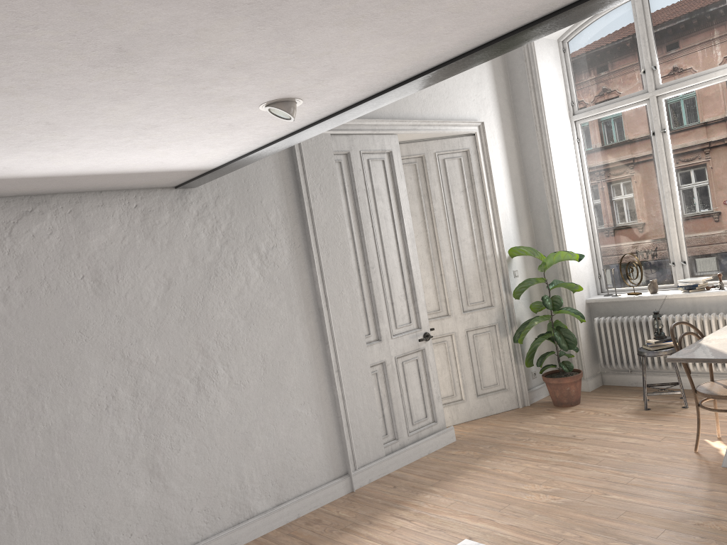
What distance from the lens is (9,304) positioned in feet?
11.5

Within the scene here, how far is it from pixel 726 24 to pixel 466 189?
2679 mm

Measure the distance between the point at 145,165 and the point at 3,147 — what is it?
0.88 m

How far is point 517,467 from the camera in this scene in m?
4.83

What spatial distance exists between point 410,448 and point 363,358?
2.99 ft

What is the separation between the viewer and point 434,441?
18.2ft

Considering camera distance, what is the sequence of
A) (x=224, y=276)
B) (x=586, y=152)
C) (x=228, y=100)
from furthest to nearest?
1. (x=586, y=152)
2. (x=224, y=276)
3. (x=228, y=100)

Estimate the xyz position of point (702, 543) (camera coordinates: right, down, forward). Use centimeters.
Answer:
(179, 140, 332)

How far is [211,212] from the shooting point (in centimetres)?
436

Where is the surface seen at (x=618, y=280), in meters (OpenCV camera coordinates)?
(2.72, 0.03, 6.70)

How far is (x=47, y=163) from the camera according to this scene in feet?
9.49

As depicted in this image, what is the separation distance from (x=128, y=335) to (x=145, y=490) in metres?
0.97

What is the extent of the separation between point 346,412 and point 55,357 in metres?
2.19

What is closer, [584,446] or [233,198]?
[233,198]

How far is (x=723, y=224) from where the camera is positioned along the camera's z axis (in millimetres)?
5853

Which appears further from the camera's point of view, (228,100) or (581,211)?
(581,211)

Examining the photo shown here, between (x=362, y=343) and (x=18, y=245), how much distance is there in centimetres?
260

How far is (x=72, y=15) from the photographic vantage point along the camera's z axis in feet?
4.77

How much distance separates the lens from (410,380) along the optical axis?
217 inches

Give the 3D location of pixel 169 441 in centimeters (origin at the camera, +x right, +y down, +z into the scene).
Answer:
(-124, 105, 403)

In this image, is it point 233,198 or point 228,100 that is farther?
point 233,198

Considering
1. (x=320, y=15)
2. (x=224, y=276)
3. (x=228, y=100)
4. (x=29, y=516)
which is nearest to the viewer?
(x=320, y=15)

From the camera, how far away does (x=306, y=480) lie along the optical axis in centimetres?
468
